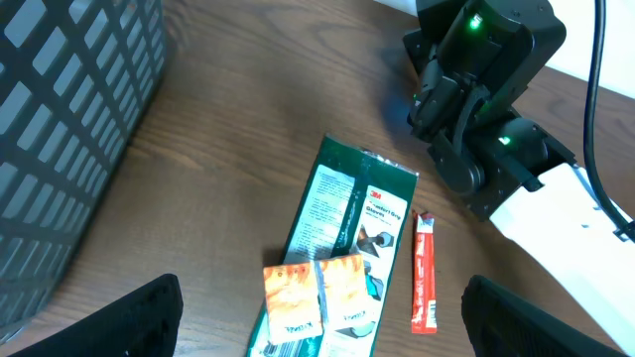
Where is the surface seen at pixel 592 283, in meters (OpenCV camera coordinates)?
(0.191, 0.073, 0.224)

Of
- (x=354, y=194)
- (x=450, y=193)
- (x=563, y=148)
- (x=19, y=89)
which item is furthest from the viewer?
(x=450, y=193)

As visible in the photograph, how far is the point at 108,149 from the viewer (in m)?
0.31

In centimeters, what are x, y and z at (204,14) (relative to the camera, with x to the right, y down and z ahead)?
(-16.1, -23.0, 44.5)

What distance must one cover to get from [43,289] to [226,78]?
0.977 feet

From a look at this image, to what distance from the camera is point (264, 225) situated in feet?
1.26

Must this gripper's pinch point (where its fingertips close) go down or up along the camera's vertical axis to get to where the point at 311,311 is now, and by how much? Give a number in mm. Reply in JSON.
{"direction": "down", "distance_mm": 103}

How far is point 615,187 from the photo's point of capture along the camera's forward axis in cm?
55.7

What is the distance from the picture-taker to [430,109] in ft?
0.96

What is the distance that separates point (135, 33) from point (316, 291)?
0.960 ft

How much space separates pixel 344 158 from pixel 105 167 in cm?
27.1

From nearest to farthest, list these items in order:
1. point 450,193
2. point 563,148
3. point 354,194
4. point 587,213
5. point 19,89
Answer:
point 19,89 → point 587,213 → point 563,148 → point 354,194 → point 450,193

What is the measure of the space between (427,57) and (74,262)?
430mm

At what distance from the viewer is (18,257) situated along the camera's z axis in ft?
0.73

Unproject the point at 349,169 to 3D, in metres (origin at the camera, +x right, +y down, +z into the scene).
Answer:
(0.039, -0.014, 0.428)

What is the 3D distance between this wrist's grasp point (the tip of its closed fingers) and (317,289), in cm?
25.8

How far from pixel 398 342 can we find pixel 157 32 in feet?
1.41

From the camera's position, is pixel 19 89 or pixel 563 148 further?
pixel 563 148

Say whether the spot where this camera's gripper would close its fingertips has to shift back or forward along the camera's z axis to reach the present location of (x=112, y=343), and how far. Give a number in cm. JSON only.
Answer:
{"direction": "back", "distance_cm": 3.0}

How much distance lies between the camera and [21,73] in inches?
6.38

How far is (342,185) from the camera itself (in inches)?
16.40

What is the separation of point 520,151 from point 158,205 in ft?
1.19

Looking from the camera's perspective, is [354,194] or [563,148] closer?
[563,148]

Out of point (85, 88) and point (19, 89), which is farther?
point (85, 88)

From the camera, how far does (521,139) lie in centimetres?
25.8

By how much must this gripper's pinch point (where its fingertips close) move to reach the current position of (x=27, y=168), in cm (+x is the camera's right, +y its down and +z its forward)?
(-17.8, -4.1, 9.9)

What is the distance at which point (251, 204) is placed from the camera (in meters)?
0.39
